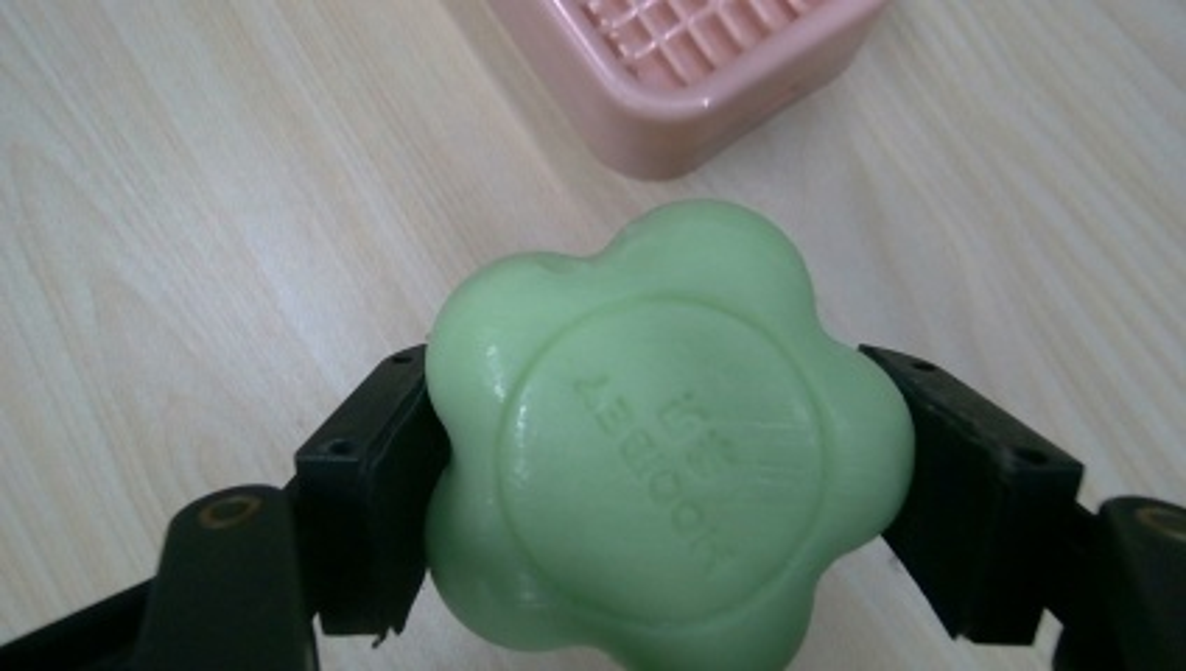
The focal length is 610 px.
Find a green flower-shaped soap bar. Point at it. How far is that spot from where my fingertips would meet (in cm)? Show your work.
Where the fingertips would meet: at (639, 381), depth ≈ 11.2 cm
Green flower-shaped soap bar: at (681, 437), depth ≈ 6.7 cm
Ahead = object depth - fingertip depth = 6.7 - 11.2 = -4.5 cm
Right of the fingertips ≈ 0.1 cm
Down from the fingertips ≈ 0.3 cm
Total distance = sqrt(ahead^2 + right^2 + down^2) = sqrt((-4.5)^2 + 0.1^2 + 0.3^2) = 4.5 cm
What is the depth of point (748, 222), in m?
0.074
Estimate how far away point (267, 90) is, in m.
0.162
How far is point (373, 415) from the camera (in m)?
0.074
